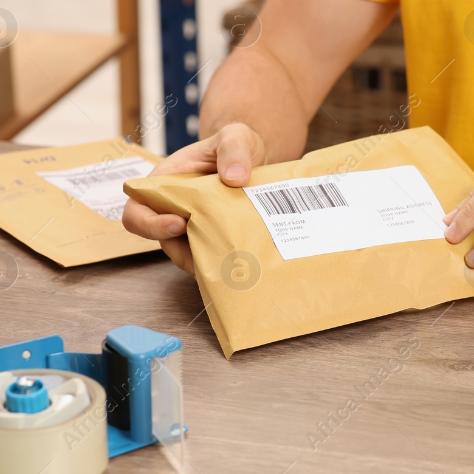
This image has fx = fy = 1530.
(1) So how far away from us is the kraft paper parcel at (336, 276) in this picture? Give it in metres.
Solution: 1.026
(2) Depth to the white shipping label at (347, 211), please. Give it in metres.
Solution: 1.064
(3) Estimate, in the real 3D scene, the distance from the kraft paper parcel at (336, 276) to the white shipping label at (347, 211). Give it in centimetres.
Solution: 5.7
